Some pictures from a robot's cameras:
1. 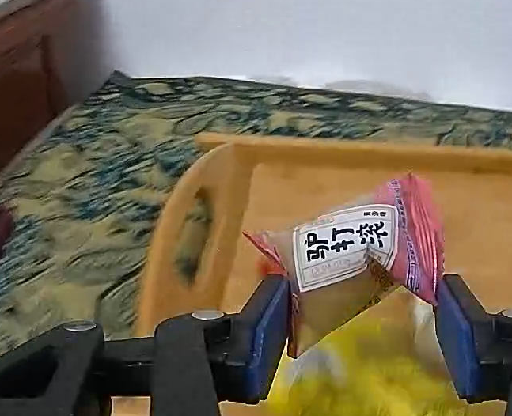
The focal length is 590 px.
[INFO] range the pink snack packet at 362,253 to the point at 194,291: 15.8 centimetres
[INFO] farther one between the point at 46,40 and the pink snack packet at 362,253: The point at 46,40
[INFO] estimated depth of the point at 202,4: 64.1 centimetres
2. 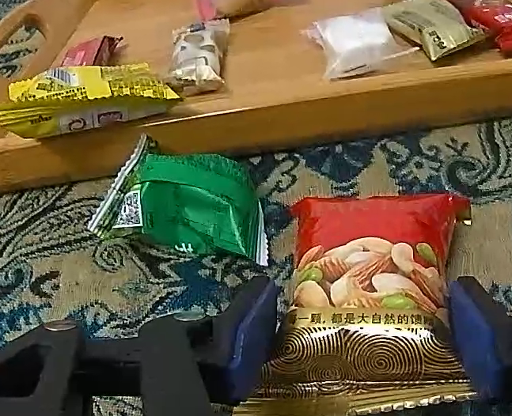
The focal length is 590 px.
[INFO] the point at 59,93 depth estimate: 23.4 centimetres
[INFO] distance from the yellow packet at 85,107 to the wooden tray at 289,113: 8.4 centimetres
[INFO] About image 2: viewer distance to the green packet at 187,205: 21.6 centimetres
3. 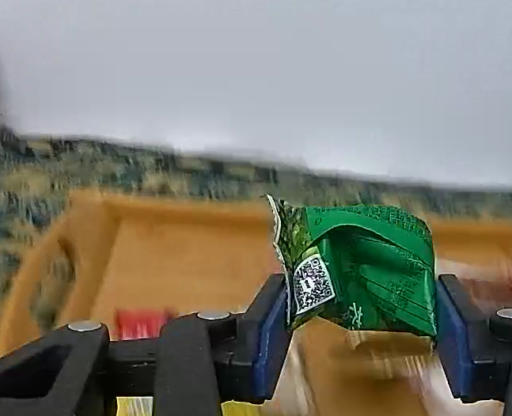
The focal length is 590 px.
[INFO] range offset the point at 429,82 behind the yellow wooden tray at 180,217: 21.2 centimetres
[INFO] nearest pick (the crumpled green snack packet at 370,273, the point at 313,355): The crumpled green snack packet at 370,273
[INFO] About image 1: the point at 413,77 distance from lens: 64.2 centimetres
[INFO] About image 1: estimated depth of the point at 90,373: 9.1 centimetres
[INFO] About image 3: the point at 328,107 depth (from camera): 66.6 centimetres
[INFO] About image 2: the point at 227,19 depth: 36.7 centimetres
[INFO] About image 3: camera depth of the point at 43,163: 56.6 centimetres
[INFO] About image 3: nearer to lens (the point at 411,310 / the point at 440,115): The point at 411,310
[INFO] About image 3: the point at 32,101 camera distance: 67.1 centimetres
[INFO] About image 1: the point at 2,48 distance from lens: 47.6 centimetres
